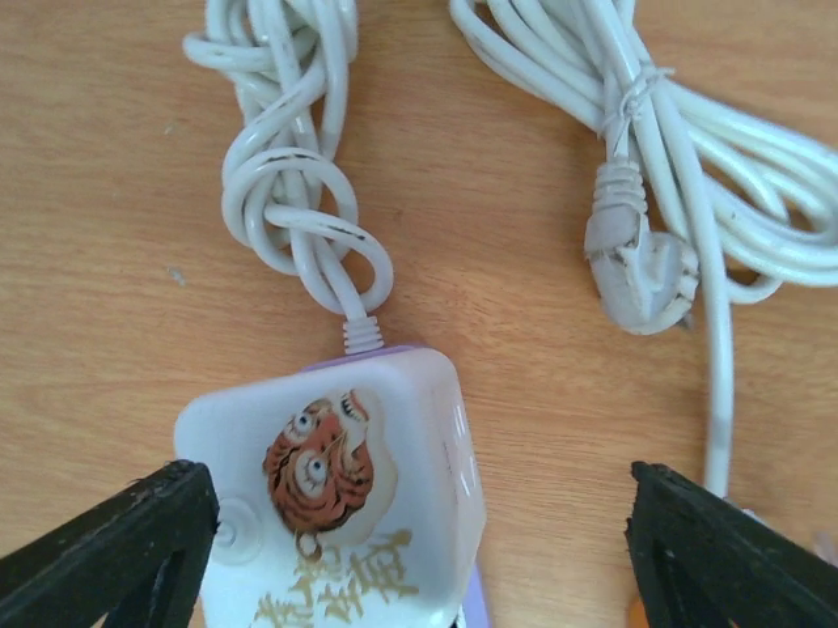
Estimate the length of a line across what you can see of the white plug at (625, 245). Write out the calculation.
Actual size ≈ 4.8 cm
Edge pixels: (594, 198), (677, 323)
Apparent size = √((677 − 594)² + (323 − 198)²) = 150 px
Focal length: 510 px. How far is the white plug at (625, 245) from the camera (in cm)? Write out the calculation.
Depth = focal length × actual size / apparent size = 510 × 4.8 / 150 = 16.3 cm
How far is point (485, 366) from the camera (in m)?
0.193
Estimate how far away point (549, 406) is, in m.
0.190
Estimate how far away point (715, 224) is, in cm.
16.4
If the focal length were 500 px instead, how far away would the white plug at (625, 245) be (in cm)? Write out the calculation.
Depth = focal length × actual size / apparent size = 500 × 4.8 / 150 = 16.0 cm
